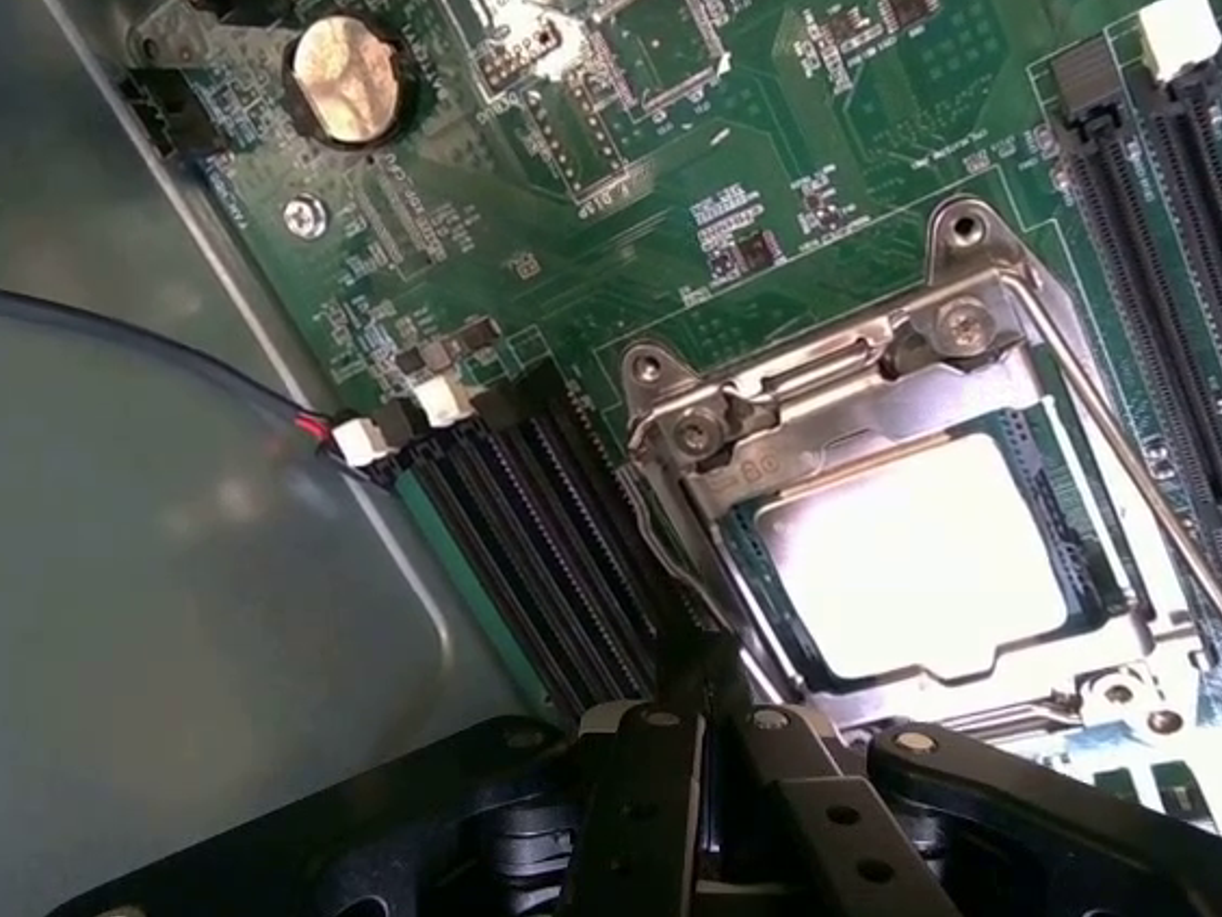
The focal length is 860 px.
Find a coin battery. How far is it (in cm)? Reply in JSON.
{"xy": [345, 76], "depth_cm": 14.3}
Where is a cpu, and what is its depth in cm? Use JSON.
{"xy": [937, 553], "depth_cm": 14.2}
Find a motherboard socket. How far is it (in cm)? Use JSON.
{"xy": [919, 395], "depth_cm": 13.3}
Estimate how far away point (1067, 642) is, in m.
0.143
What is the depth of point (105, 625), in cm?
12.2
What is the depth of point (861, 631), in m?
0.152
